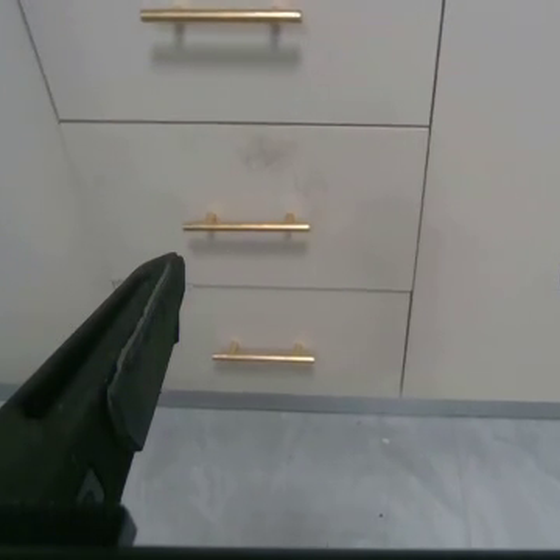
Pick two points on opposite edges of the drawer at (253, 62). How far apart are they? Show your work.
Physical size ≈ 37.2 cm
Endpoints: (42, 62), (434, 62)
Size in pixels = 434 − 42 = 392 px
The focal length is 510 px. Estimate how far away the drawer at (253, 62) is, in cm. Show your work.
Distance from the camera = focal length × physical size / size in pixels = 510 × 37.2 / 392 = 48.4 cm
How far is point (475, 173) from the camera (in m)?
0.534
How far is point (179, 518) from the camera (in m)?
0.719
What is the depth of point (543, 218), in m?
0.565
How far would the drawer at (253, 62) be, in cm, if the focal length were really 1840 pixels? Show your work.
Distance from the camera = focal length × physical size / size in pixels = 1840 × 37.2 / 392 = 174.6 cm
